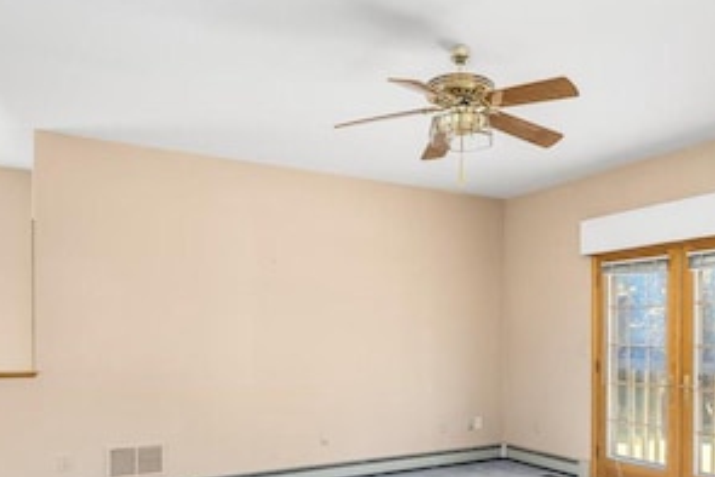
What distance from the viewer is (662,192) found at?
498cm

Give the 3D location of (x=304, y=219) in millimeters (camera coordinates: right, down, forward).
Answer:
(-403, -127, 6102)

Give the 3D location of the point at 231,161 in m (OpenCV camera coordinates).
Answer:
(-0.95, -0.57, 5.90)

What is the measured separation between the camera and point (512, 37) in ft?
10.7

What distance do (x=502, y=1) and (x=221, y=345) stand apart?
370 cm

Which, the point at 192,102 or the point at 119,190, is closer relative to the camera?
the point at 192,102

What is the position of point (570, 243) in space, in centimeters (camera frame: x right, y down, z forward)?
(197, 4, 595)

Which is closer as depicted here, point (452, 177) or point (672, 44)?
point (672, 44)

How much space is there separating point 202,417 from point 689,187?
13.7ft

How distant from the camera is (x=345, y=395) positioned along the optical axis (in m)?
6.01

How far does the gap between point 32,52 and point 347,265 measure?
295 cm

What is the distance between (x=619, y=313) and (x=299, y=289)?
278 cm

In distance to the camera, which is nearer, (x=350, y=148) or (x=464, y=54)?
(x=464, y=54)

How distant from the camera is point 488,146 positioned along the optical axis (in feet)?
15.5

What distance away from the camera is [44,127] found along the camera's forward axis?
17.3 ft

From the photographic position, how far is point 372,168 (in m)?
5.96

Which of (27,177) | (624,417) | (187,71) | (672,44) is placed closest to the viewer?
(672,44)

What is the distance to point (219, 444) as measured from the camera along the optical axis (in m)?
5.53

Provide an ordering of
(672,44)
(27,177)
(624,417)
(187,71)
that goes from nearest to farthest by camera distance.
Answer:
(672,44) < (187,71) < (624,417) < (27,177)

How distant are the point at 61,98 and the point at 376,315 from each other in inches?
116

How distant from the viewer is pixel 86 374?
5263mm

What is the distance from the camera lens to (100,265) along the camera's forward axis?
5.40 meters

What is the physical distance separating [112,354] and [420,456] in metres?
2.78
